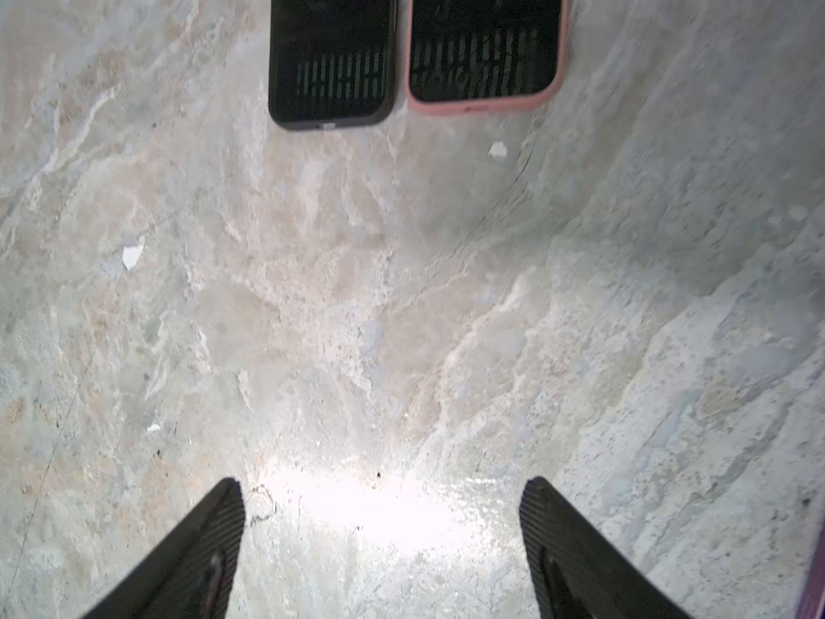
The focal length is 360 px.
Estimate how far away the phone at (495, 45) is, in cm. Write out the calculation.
Real size ≈ 7.3 cm
Edges: (409, 45), (565, 45)
Apparent size = 565 - 409 = 156 px
Distance from the camera = focal length * real size / apparent size = 360 * 7.3 / 156 = 16.8 cm
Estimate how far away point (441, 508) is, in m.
0.19
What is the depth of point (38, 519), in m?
0.28
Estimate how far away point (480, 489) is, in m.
0.19
